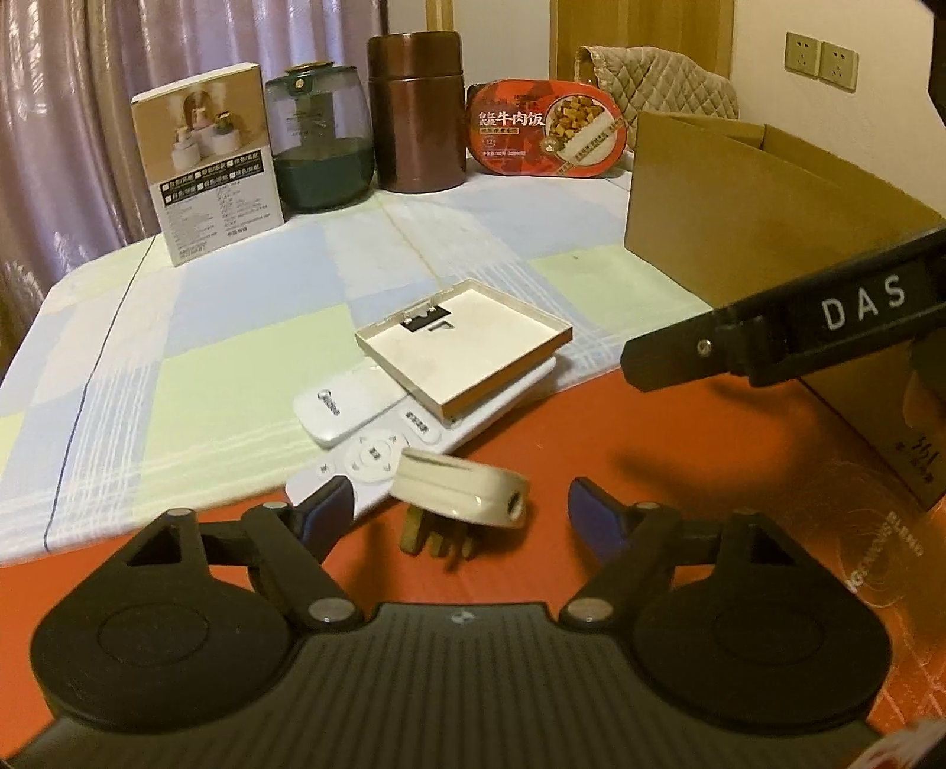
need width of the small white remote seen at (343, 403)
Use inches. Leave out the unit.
2.0
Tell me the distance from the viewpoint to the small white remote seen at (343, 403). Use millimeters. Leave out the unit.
215
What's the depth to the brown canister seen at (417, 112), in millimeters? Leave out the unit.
421
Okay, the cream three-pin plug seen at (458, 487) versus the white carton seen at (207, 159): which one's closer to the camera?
cream three-pin plug
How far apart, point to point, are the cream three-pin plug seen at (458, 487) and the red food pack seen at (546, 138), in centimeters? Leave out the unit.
49.3
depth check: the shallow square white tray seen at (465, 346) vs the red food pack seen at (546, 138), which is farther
red food pack
